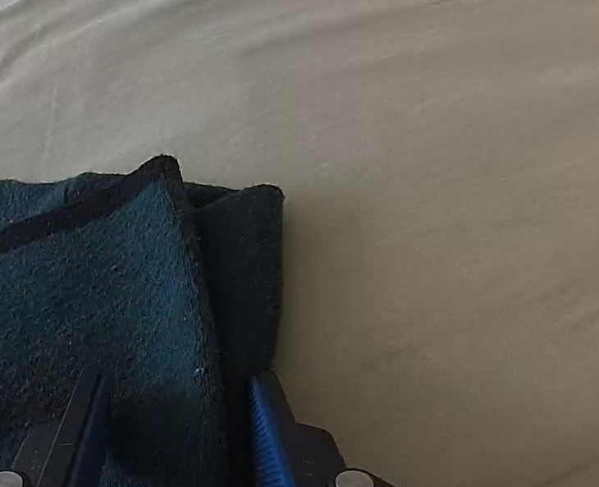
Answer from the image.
- Camera-to-point at <125, 388> range? Give it in centimetres. Format: JSON
- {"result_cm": 12.5}
- Camera distance of the point at <436, 10>? Give it in centimetres. Format: JSON
- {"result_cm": 24.8}
- At what distance from the camera does the point at <573, 343> appear? Give it in centimetres. Format: JSON
- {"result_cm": 14.5}
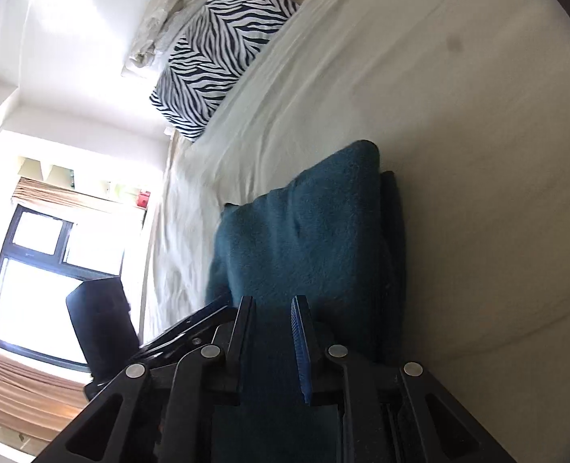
- Camera-to-point at <238, 387> range? Give it in centimetres. Format: JSON
- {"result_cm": 6.4}
- Camera distance of the point at <434, 175>? Give it in centimetres. Format: JSON
- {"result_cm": 13.8}
- At what distance from the camera does the point at <325, 207> appear? Give it in centimetres. Format: JSON
- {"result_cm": 16.0}
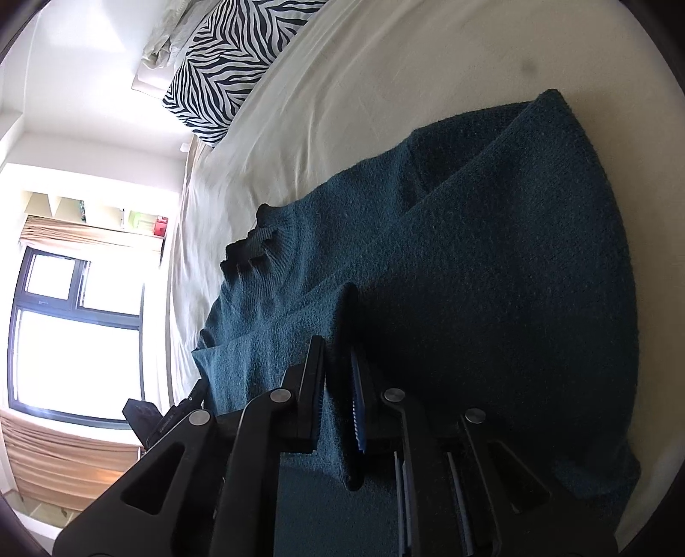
- Camera-to-point at <255, 173> range? Give it in centimetres. Format: JSON
- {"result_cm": 30.2}
- Camera distance of the point at <476, 146>? Give it in centimetres. Format: JSON
- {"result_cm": 10.0}
- At what distance from the camera does the point at <486, 243> appear? Give it in centimetres. Format: JSON
- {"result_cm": 9.2}
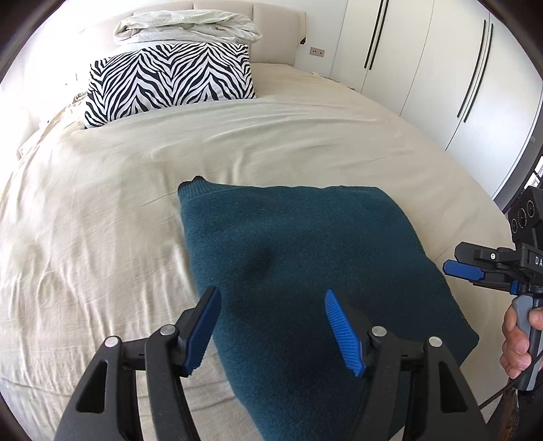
- Camera-to-point at <141, 383> range? Give it in centimetres. Format: JSON
- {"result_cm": 11.2}
- Camera distance of the point at <369, 199>? Give it in centimetres. Format: JSON
- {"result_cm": 22.9}
- At what distance from the camera does the point at <155, 169> appear? Give it in centimetres. Format: JSON
- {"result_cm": 27.6}
